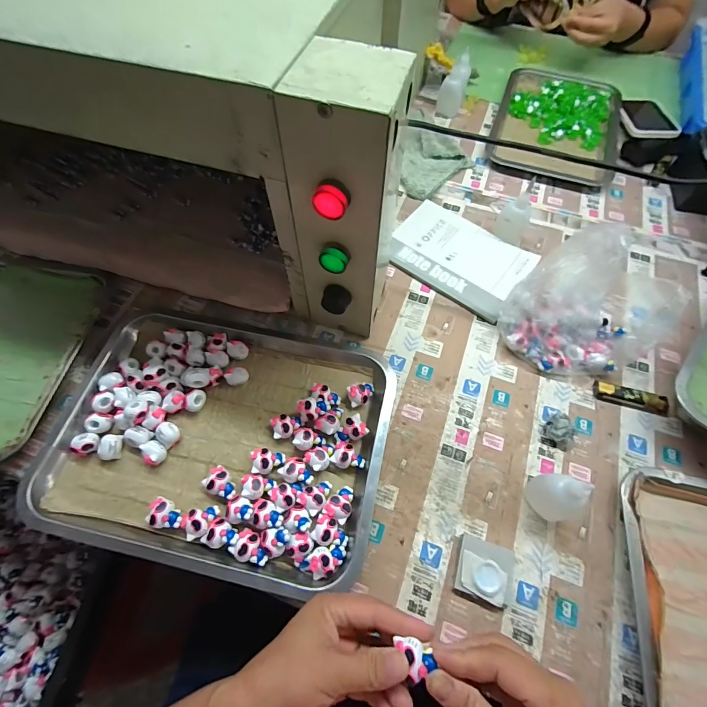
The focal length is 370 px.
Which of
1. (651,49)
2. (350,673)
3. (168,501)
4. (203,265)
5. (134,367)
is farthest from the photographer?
(651,49)

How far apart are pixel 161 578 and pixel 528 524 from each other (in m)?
0.563

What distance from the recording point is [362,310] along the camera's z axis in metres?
0.415

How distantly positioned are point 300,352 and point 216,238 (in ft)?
0.726

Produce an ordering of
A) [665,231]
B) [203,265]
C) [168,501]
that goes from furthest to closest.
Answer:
[665,231] → [203,265] → [168,501]

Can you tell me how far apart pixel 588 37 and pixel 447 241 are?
1.724 feet

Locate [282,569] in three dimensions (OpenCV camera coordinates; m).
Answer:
(-0.067, 0.205, 0.351)

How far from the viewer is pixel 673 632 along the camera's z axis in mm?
331

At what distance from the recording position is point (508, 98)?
0.694 meters

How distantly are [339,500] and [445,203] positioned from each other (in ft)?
1.554

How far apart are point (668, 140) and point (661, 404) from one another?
0.468 meters

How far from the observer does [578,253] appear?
1.394ft

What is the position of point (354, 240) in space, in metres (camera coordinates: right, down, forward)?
(0.001, -0.103, 0.339)

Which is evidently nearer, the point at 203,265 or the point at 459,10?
the point at 203,265

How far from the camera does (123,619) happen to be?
550 mm

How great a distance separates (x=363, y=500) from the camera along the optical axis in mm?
367

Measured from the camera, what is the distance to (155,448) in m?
0.387

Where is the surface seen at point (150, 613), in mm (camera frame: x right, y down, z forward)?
(-314, 403, 573)

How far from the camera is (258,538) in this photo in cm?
35.0

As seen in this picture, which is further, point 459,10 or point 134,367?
point 459,10

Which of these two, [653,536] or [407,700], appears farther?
[653,536]

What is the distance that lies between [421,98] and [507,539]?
30.26 inches

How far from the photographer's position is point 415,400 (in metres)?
0.440
